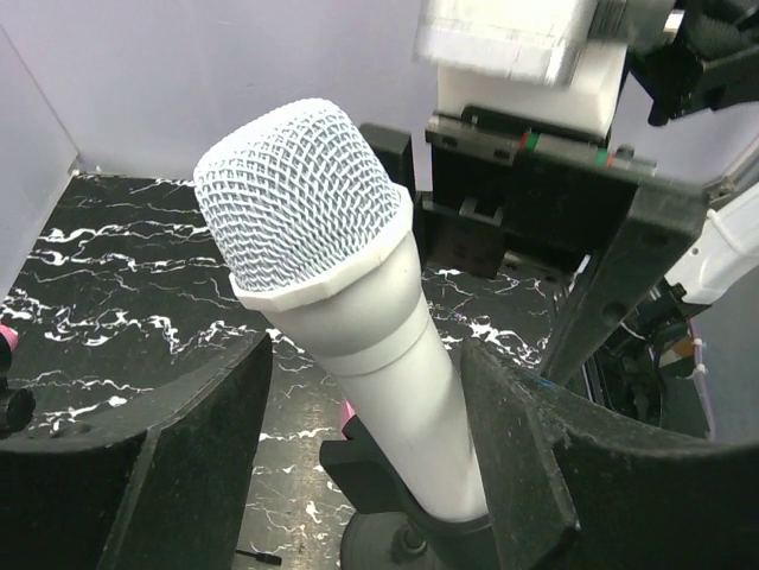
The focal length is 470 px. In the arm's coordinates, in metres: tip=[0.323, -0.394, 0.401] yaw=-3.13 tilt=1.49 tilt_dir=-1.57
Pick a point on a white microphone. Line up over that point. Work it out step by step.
White microphone: at (306, 216)
Going straight down, the gripper lands at: (353, 527)
Gap right in the image ≈ -0.015 m
Gap up in the image ≈ 0.001 m
Image right, in the arm's axes = (cos(yaw), sin(yaw)) = (cos(-3.13), sin(-3.13)) = (-1.000, -0.012)
Image up, in the arm's axes = (-sin(yaw), cos(yaw)) = (0.012, -1.000)
Move = gap right * image right + gap up * image up = -0.015 * (-1.000, -0.012) + 0.001 * (0.012, -1.000) = (0.015, -0.001) m
Goal = tip + move = (0.323, -0.394) + (0.015, -0.001) = (0.338, -0.395) m
Length of the move = sqrt(0.015^2 + (-0.001)^2) = 0.015 m
Lined up to begin with (within 0.02 m)? 0.015 < 0.02, so yes
